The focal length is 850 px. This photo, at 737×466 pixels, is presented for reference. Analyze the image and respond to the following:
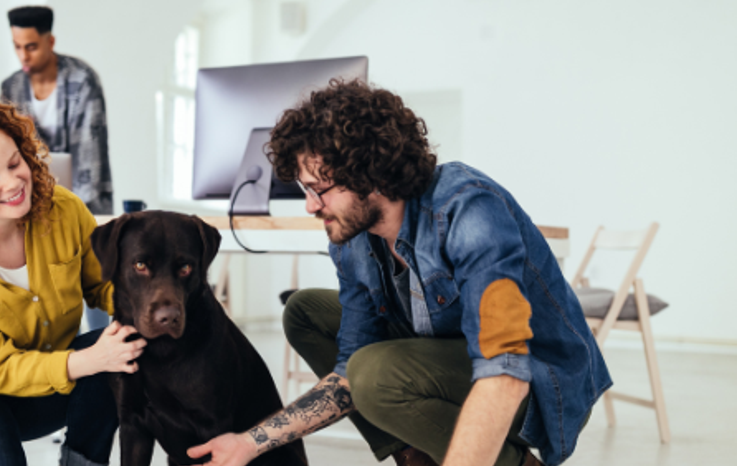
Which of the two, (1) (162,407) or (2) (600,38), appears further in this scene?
(2) (600,38)

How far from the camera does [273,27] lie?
8.48 meters

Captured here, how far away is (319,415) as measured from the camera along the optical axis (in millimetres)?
1553

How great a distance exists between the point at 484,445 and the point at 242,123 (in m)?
1.31

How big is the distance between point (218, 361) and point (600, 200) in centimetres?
624

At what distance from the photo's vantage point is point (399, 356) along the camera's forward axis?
4.88 ft

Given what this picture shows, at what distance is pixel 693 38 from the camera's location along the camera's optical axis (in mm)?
7114

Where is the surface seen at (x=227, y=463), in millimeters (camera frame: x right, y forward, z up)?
(-244, 1432, -399)

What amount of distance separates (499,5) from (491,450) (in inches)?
278

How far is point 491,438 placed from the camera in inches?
47.8

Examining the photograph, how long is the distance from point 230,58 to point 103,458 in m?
7.10

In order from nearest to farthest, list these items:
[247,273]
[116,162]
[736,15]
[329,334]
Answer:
[329,334], [116,162], [736,15], [247,273]

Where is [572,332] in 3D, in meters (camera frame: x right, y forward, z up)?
(0.35, 1.48, -0.17)

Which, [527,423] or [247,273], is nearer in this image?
[527,423]

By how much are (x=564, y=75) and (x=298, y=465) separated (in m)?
6.40

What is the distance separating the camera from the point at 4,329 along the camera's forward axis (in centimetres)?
164

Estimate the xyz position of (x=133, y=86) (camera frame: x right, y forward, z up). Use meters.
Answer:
(-1.70, 6.04, 1.06)

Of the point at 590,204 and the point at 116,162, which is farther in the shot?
the point at 590,204

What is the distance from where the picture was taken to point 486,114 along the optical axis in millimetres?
7789

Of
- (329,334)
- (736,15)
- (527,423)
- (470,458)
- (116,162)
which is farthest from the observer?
(736,15)

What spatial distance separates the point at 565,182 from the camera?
7460mm

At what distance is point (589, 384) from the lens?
1.51 meters

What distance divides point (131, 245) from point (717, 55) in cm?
653
